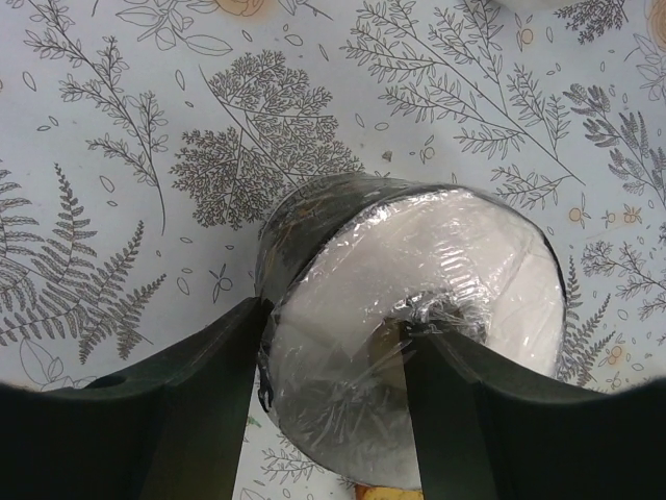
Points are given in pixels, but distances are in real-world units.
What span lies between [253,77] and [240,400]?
0.149 m

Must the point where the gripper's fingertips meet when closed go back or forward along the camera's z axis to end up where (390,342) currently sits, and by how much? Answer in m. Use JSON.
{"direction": "back", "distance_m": 0.035}

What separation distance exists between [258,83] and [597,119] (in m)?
0.197

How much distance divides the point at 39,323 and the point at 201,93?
13.5 centimetres

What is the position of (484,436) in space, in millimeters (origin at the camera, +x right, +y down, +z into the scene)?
(25, 30, 66)

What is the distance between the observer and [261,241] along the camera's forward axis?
0.682ft

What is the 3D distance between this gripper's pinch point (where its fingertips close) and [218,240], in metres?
0.084

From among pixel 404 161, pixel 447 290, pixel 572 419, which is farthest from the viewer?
pixel 404 161

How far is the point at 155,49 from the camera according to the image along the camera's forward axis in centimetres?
18.3

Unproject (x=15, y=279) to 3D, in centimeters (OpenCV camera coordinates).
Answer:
(-14.9, 1.2, 18.9)

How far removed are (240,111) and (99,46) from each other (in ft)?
0.215

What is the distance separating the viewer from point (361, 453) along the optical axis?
124 millimetres

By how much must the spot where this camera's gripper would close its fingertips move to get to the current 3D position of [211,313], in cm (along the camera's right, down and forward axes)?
(-6.2, 1.1, 6.3)

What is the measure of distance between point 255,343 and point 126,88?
0.440ft

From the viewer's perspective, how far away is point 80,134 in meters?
0.183

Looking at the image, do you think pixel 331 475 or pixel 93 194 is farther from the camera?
pixel 331 475

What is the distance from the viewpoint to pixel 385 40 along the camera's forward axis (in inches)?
8.04

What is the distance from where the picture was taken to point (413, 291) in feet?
0.367

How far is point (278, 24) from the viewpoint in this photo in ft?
0.630

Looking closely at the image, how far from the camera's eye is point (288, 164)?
20.6 cm

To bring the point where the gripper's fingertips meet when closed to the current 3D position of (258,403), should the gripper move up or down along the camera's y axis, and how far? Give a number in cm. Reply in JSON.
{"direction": "down", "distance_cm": 6.4}

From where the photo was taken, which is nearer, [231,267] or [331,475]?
[231,267]

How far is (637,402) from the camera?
38 millimetres

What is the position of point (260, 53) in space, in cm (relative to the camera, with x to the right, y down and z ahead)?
(-3.5, -9.5, 19.3)

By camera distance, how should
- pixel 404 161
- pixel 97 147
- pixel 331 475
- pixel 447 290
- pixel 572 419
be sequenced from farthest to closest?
1. pixel 331 475
2. pixel 404 161
3. pixel 97 147
4. pixel 447 290
5. pixel 572 419

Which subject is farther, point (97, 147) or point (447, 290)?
point (97, 147)

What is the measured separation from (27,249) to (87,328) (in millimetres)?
46
